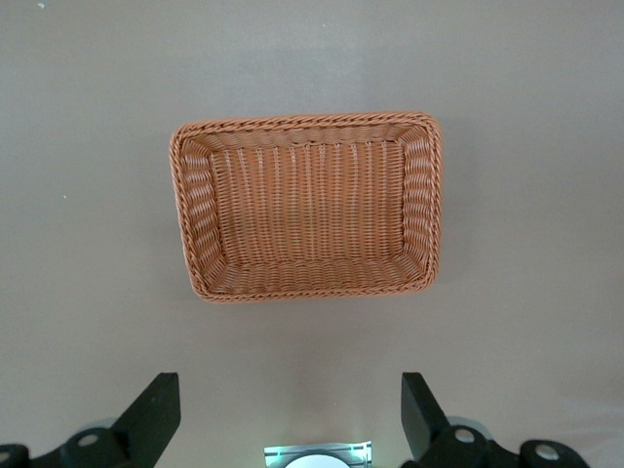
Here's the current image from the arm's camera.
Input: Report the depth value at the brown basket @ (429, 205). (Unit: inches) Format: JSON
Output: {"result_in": 19.8}
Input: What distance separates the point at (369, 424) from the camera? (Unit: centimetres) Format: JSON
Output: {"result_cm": 66.2}
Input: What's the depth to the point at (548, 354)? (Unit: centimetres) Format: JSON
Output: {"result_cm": 63.2}
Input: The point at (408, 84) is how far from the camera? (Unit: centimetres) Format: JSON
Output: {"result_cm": 51.3}
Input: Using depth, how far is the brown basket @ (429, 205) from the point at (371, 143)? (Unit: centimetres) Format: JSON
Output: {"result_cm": 11.7}
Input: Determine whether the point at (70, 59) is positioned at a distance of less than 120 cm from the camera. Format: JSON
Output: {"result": true}
